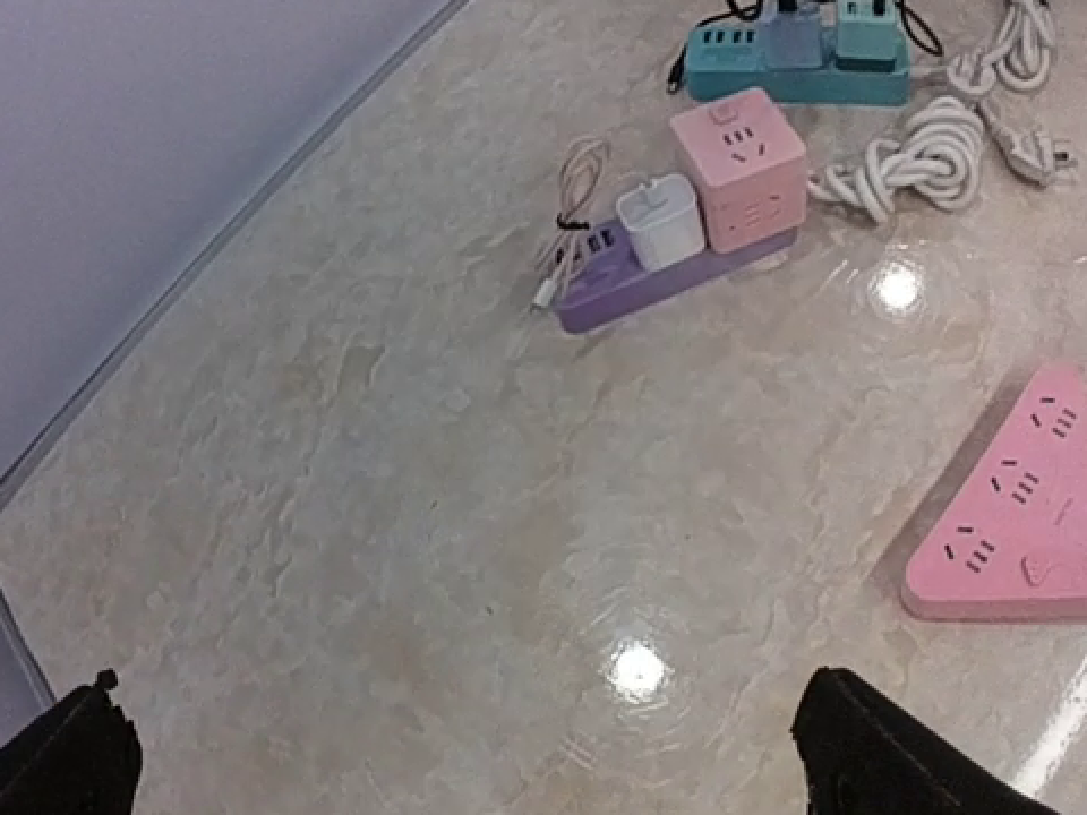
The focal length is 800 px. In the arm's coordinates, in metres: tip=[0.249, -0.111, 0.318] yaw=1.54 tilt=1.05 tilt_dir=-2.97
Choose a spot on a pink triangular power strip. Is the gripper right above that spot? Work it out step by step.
Pink triangular power strip: pixel (1045, 537)
Where the gripper would land: (677, 758)
Gap right in the picture: about 0.192 m
Gap up in the picture: about 0.065 m
Picture right, in the arm's axes = (cos(yaw), sin(yaw)) = (cos(1.54), sin(1.54)) = (0.031, 1.000)
Picture up, in the arm's axes = (-sin(yaw), cos(yaw)) = (-1.000, 0.031)
Move = gap right * picture right + gap up * picture up = 0.192 * (0.031, 1.000) + 0.065 * (-1.000, 0.031) = (-0.059, 0.194) m
Target = tip + move = (0.249, -0.111) + (-0.059, 0.194) = (0.190, 0.083) m
Distance to move = sqrt((-0.059)^2 + 0.194^2) = 0.203 m
Lined up (within 0.02 m)? 0.203 >= 0.02, so no
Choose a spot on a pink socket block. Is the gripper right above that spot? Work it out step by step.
Pink socket block: pixel (743, 155)
Where the gripper would land: (677, 758)
Gap right in the picture: about 0.086 m
Gap up in the picture: about 0.279 m
Picture right, in the arm's axes = (cos(yaw), sin(yaw)) = (cos(1.54), sin(1.54)) = (0.031, 1.000)
Picture up, in the arm's axes = (-sin(yaw), cos(yaw)) = (-1.000, 0.031)
Move = gap right * picture right + gap up * picture up = 0.086 * (0.031, 1.000) + 0.279 * (-1.000, 0.031) = (-0.276, 0.095) m
Target = tip + move = (0.249, -0.111) + (-0.276, 0.095) = (-0.027, -0.016) m
Distance to move = sqrt((-0.276)^2 + 0.095^2) = 0.292 m
Lined up (within 0.02 m)? 0.292 >= 0.02, so no
